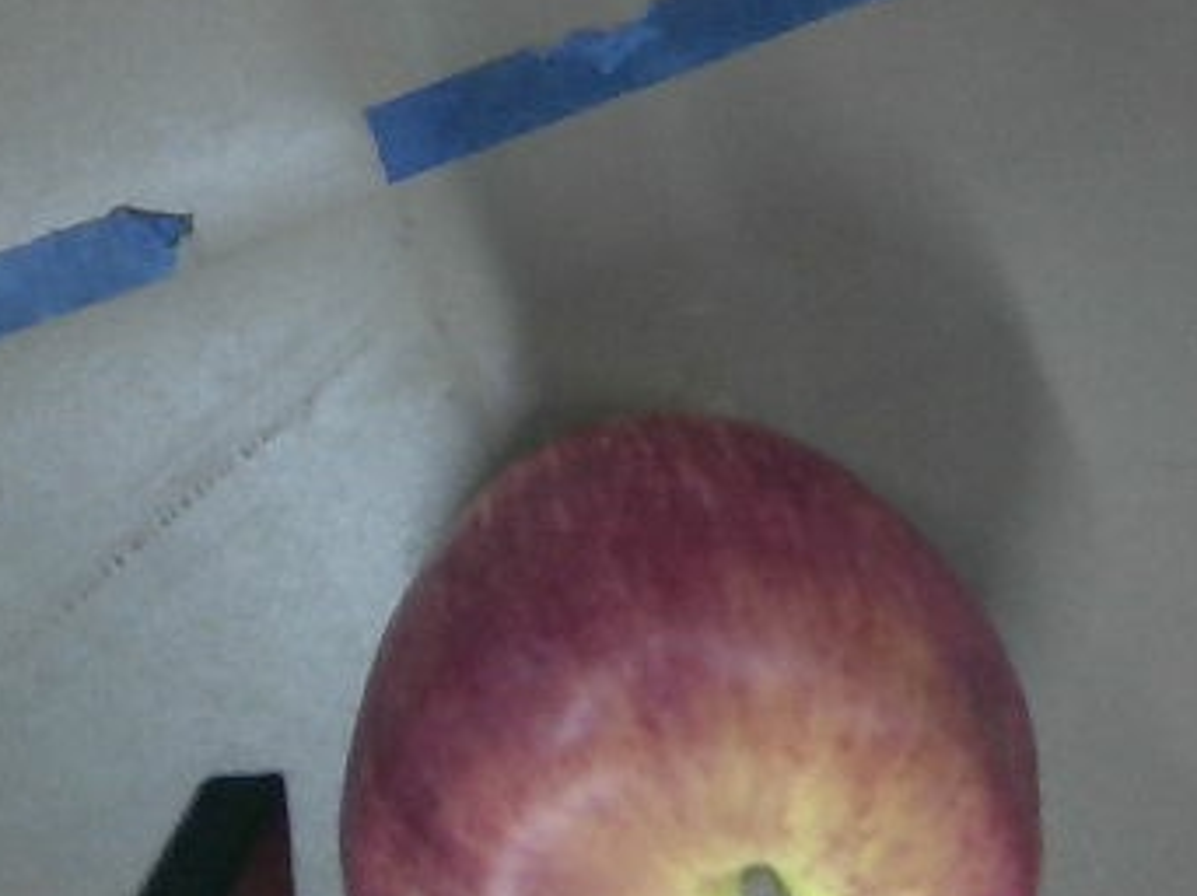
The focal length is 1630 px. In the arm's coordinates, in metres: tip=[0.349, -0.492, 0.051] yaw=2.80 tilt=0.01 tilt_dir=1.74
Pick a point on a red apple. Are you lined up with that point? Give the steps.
Red apple: at (691, 782)
Going straight down, the gripper lands at: (774, 799)
Offset right in the image ≈ -0.008 m
Offset up in the image ≈ 0.007 m
Image right, in the arm's axes = (cos(yaw), sin(yaw)) = (cos(2.80), sin(2.80)) = (-0.942, 0.335)
Image up, in the arm's axes = (-sin(yaw), cos(yaw)) = (-0.335, -0.942)
Move = offset right × image right + offset up × image up = -0.008 × (-0.942, 0.335) + 0.007 × (-0.335, -0.942) = (0.005, -0.009) m
New position = tip + move = (0.349, -0.492) + (0.005, -0.009) = (0.354, -0.501) m
Length of the move = √(0.005² + (-0.009)²) = 0.010 m
Lined up (within 0.02 m)? 0.010 < 0.02, so yes
